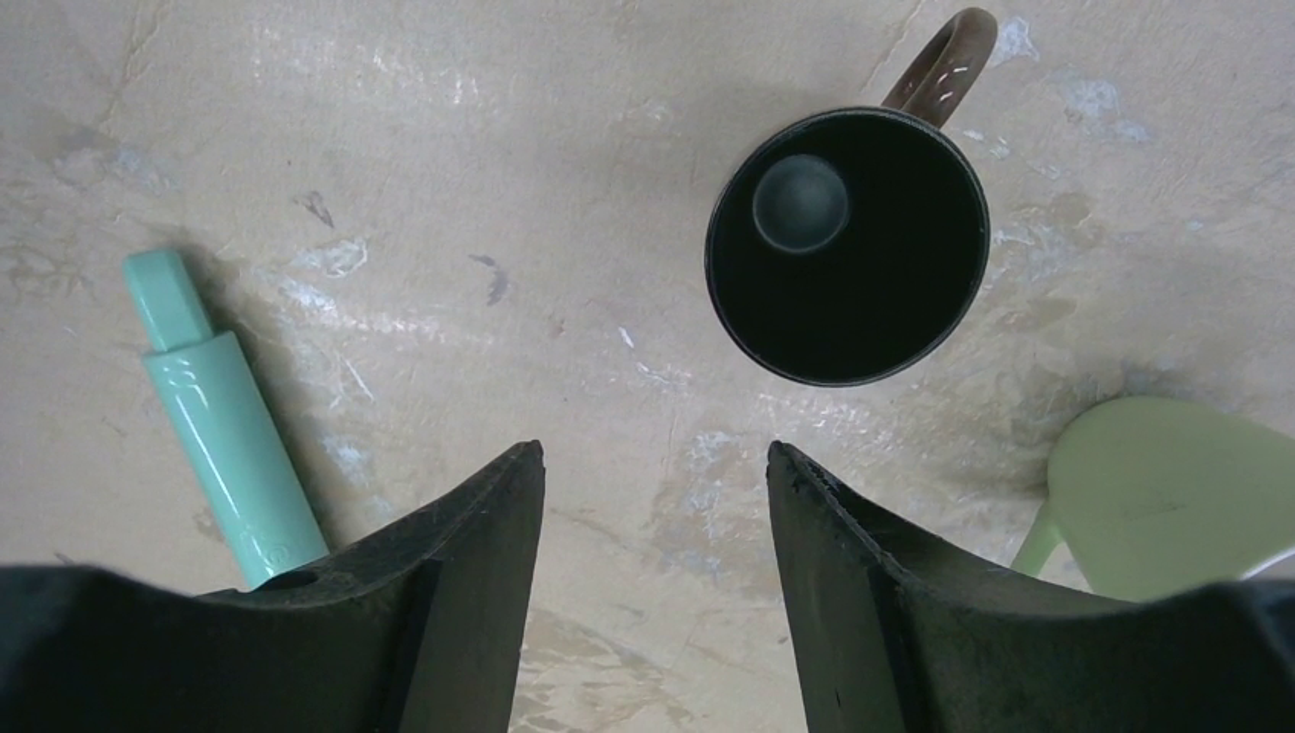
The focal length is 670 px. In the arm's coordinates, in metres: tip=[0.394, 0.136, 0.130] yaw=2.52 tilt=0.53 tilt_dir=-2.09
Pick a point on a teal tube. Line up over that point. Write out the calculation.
Teal tube: pixel (196, 365)
Going straight down, the gripper lands at: (672, 357)
Error right in the image ≈ -0.178 m
Error up in the image ≈ 0.001 m
Image right, in the arm's axes = (cos(yaw), sin(yaw)) = (cos(2.52), sin(2.52)) = (-0.813, 0.582)
Image up, in the arm's axes = (-sin(yaw), cos(yaw)) = (-0.582, -0.813)
Move = error right · image right + error up · image up = -0.178 · (-0.813, 0.582) + 0.001 · (-0.582, -0.813) = (0.144, -0.104) m
Target = tip + move = (0.394, 0.136) + (0.144, -0.104) = (0.538, 0.032) m
Distance to move = √(0.144² + (-0.104)²) = 0.178 m
Lined up before moving (within 0.02 m)? 0.178 ≥ 0.02, so no
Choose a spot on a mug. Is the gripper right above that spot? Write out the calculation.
Mug: pixel (848, 237)
Going straight down, the gripper lands at: (672, 357)
Error right in the image ≈ 0.061 m
Error up in the image ≈ 0.047 m
Image right, in the arm's axes = (cos(yaw), sin(yaw)) = (cos(2.52), sin(2.52)) = (-0.813, 0.582)
Image up, in the arm's axes = (-sin(yaw), cos(yaw)) = (-0.582, -0.813)
Move = error right · image right + error up · image up = 0.061 · (-0.813, 0.582) + 0.047 · (-0.582, -0.813) = (-0.077, -0.003) m
Target = tip + move = (0.394, 0.136) + (-0.077, -0.003) = (0.317, 0.133) m
Distance to move = √((-0.077)² + (-0.003)²) = 0.077 m
Lined up (within 0.02 m)? 0.077 ≥ 0.02, so no
